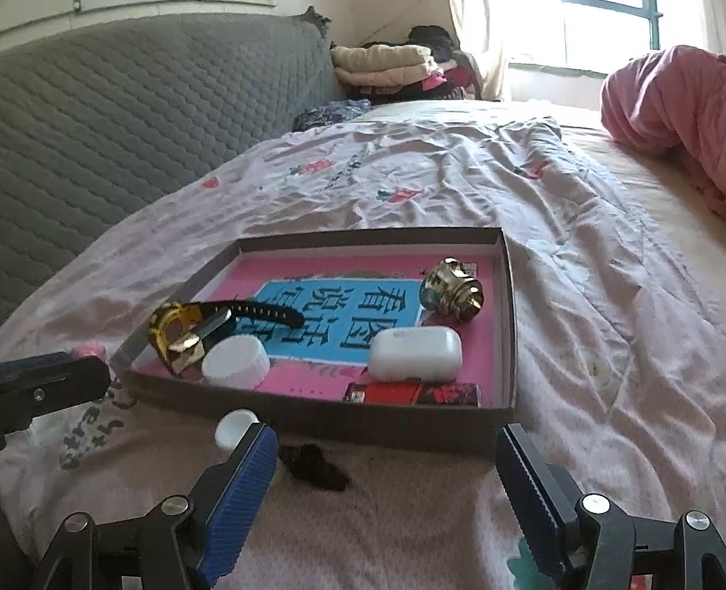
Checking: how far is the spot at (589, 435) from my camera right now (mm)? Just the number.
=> 178
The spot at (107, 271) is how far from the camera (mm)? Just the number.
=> 492
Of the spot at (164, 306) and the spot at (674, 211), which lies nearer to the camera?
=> spot at (164, 306)
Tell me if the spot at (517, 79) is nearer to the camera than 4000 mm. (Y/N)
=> Y
